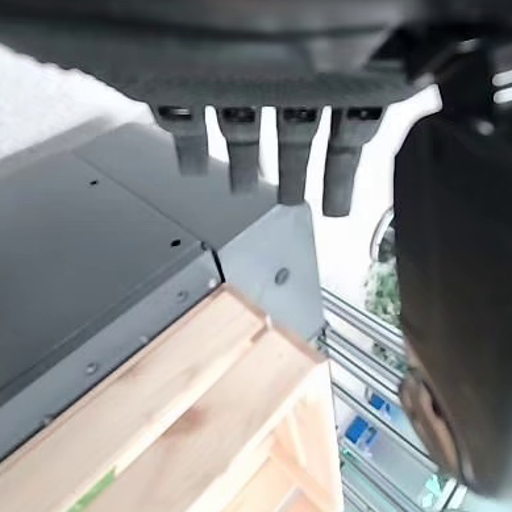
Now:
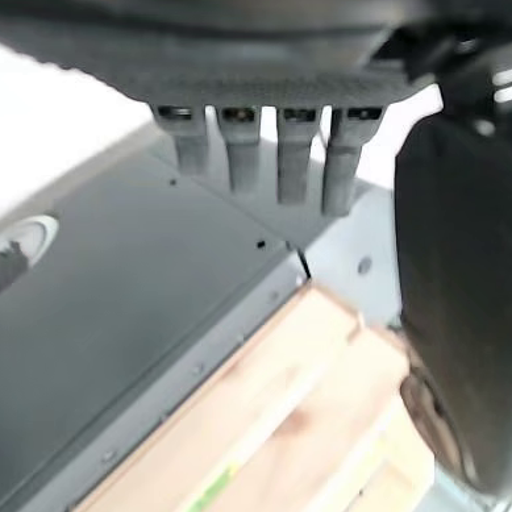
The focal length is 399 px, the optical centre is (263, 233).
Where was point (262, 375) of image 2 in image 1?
[161, 376]
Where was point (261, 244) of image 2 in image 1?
[175, 243]
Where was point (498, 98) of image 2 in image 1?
on the gripper
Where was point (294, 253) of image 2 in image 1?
[207, 253]
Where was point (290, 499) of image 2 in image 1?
[172, 501]
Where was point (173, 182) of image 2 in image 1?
[93, 182]
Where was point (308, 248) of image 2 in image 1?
[223, 249]
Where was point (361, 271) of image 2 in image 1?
[278, 280]
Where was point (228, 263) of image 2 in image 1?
[138, 261]
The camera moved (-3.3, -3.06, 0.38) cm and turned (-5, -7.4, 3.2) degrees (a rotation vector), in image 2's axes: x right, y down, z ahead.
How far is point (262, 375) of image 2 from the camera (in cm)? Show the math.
In image 1: (161, 376)
Lens distortion: small
Without the rotation = (161, 376) rotated by (5, 7.4, -3.2) degrees = (223, 339)
Parallax in x = 223 - 262 = -39 px
Pixels from centre = 223 - 263 = -40 px
Depth = (focal length × move right - pixels from centre × move ahead) / parallax = (399 × (-3.3) - (-40) × 0.38) / (-39) = (-1316.7 - (-15.2)) / (-39) = -1301.5 / (-39) = 33.4 cm
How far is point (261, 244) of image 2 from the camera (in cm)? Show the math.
In image 1: (175, 243)
Lens distortion: small
Without the rotation = (175, 243) rotated by (5, 7.4, -3.2) degrees = (227, 212)
Parallax in x = 227 - 261 = -34 px
Pixels from centre = 227 - 263 = -36 px
Depth = (focal length × move right - pixels from centre × move ahead) / parallax = (399 × (-3.3) - (-36) × 0.38) / (-34) = (-1316.7 - (-13.68)) / (-34) = -1303.02 / (-34) = 38.3 cm
